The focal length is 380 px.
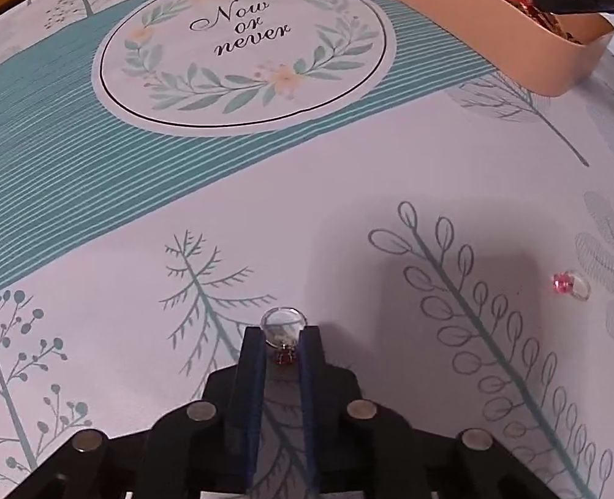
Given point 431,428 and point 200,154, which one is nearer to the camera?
point 431,428

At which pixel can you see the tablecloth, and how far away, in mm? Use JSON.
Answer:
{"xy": [48, 193], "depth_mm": 158}

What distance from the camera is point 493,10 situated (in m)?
0.181

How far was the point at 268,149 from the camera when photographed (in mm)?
170

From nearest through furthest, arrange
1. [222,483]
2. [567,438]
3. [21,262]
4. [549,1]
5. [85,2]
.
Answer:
[222,483] < [567,438] < [21,262] < [549,1] < [85,2]

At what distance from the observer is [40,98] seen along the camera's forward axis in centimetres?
18.9

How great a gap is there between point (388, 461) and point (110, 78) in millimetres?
241

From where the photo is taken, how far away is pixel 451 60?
208 millimetres

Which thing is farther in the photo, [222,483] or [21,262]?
[21,262]

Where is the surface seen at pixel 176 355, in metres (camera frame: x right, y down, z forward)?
(-0.047, 0.039, 0.128)

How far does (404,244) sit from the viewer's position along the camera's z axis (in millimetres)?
151

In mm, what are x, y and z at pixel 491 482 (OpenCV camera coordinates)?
(37, 46, 57)

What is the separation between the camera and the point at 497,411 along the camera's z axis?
0.121 m

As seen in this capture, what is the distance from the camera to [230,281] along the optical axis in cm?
14.2

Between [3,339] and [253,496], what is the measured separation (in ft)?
0.413

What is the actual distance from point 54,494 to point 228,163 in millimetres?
146

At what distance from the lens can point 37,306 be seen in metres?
0.133
